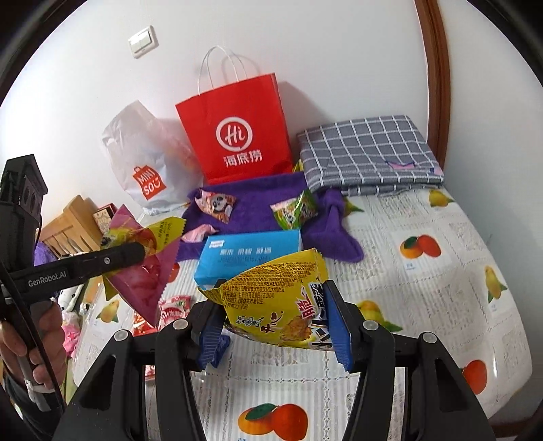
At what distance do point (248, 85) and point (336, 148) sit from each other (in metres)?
0.254

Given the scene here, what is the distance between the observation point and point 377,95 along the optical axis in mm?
435

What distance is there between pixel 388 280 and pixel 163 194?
55.4 centimetres

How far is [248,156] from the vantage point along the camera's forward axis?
47.0 centimetres

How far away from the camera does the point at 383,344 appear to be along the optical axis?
0.061m

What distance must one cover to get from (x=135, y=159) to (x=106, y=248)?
0.405 m

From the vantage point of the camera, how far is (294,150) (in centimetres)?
54.1

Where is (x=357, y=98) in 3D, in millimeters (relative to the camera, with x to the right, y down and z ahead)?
(222, -358, 451)

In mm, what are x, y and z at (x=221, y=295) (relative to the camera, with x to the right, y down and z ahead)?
(-26, 31, 93)

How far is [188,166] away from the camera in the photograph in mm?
504

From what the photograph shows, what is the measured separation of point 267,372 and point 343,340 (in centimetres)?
19.9

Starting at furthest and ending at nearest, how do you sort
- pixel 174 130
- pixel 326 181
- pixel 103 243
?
pixel 174 130 → pixel 326 181 → pixel 103 243

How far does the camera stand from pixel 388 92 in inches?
16.58

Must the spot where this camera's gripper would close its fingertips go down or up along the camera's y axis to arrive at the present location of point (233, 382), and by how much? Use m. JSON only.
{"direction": "down", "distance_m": 0.157}

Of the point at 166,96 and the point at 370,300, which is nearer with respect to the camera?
the point at 370,300

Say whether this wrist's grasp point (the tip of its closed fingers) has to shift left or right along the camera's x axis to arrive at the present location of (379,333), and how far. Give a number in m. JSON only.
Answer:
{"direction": "right", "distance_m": 0.039}

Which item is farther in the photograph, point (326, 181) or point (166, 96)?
point (166, 96)

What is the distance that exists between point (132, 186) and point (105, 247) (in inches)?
18.96

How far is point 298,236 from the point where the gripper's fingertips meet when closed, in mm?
177

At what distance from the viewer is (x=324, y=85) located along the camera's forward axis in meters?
0.436

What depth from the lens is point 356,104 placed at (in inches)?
18.24

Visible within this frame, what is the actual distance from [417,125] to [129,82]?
889 mm

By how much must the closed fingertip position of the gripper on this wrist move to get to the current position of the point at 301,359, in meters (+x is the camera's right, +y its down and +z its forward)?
(0.030, 0.122, 0.093)

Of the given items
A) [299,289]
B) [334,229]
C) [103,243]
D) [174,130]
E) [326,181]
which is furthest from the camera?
[174,130]

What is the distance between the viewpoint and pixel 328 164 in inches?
16.89

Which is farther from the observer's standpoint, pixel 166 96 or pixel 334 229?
pixel 166 96

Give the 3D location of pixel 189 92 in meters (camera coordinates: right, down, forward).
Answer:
(-0.237, -0.379, 0.445)
